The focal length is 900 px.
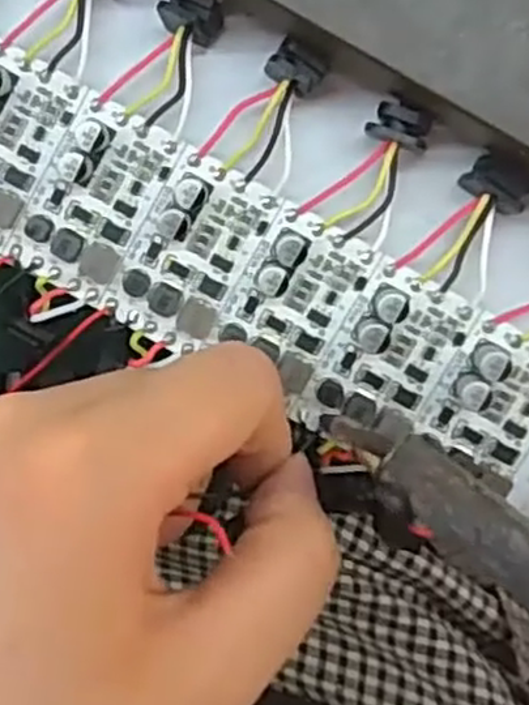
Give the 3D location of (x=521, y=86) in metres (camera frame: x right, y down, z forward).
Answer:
(0.048, -0.050, 0.169)

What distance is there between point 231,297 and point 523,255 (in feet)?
0.205

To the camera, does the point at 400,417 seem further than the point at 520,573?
Yes

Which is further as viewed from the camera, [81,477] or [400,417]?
[400,417]

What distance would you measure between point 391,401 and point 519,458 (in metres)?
0.029

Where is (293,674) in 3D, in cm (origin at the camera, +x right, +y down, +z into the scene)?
(0.8, 10.1, 30.4)

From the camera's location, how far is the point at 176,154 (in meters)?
0.187

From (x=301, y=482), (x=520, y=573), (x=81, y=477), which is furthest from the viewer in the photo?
(x=301, y=482)

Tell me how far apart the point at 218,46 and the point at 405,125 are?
4.3 cm

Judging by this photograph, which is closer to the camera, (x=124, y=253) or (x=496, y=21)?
(x=496, y=21)

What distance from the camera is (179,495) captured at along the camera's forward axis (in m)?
0.156

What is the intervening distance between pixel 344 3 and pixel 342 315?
0.213ft

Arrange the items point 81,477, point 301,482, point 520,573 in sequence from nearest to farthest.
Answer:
1. point 81,477
2. point 520,573
3. point 301,482

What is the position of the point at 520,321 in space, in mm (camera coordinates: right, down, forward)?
(53, -7, 196)

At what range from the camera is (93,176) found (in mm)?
187

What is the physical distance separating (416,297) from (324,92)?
0.048 m

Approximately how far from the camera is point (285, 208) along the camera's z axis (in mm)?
190

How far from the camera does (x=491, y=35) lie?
16.8cm

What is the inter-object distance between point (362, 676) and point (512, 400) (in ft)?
0.488

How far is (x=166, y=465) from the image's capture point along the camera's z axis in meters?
0.153

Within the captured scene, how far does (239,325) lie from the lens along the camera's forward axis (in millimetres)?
196

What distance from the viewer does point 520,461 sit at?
0.662 ft

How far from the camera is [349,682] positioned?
310mm
